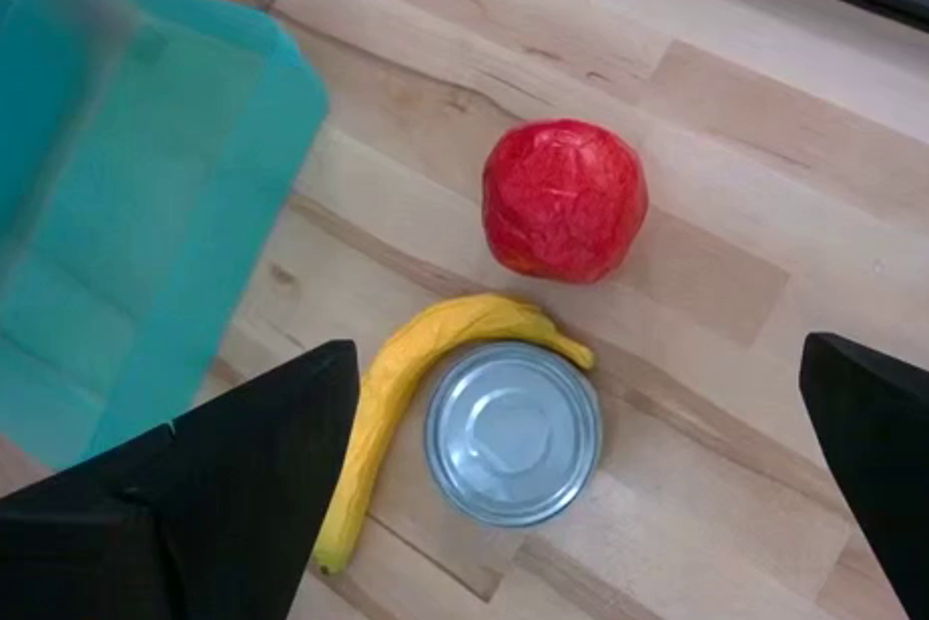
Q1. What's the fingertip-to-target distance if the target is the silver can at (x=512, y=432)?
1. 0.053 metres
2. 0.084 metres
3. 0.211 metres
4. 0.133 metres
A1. 3

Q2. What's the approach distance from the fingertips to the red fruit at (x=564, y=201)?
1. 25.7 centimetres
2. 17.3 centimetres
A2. 2

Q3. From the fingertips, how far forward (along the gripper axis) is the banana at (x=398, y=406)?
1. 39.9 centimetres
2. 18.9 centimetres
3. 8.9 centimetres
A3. 2

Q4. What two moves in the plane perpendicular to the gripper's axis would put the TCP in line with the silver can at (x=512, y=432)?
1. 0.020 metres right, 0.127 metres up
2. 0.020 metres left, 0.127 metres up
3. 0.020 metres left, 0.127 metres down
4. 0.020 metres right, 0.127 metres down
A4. 3

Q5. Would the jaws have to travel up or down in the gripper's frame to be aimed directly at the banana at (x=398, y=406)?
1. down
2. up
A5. 1

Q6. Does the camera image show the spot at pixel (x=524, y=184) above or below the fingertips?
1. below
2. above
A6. 2

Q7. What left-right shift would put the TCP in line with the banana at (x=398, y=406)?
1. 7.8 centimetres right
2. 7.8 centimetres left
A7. 2

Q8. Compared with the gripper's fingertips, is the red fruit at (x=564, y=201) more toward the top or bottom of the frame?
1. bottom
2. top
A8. 2

